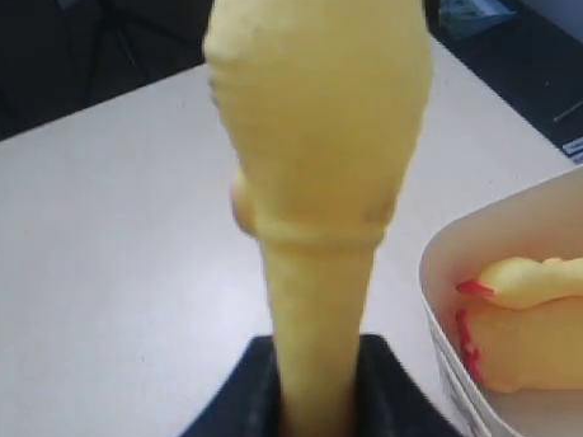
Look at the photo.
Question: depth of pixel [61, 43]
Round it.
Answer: That's 205 cm.

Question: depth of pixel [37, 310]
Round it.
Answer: That's 67 cm.

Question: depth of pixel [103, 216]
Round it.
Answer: That's 75 cm.

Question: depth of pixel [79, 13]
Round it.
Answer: That's 201 cm.

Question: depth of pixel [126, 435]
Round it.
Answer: That's 55 cm.

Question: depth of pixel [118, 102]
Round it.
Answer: That's 93 cm.

